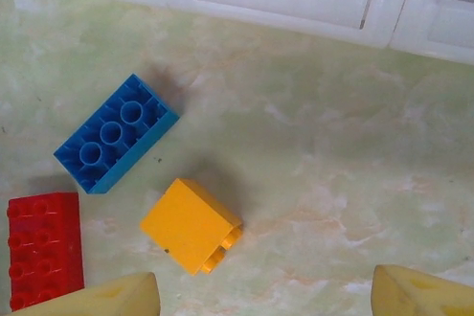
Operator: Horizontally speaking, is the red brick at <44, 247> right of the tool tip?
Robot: no
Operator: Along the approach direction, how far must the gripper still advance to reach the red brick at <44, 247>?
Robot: 0.092 metres
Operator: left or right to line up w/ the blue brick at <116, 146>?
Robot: left
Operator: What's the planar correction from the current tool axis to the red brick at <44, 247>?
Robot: left: 0.120 metres, down: 0.068 metres
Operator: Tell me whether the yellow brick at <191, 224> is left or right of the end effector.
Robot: left
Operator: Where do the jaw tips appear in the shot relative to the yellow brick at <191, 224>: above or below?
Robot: below
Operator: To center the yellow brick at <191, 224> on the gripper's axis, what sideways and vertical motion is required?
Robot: left: 0.035 metres, down: 0.044 metres
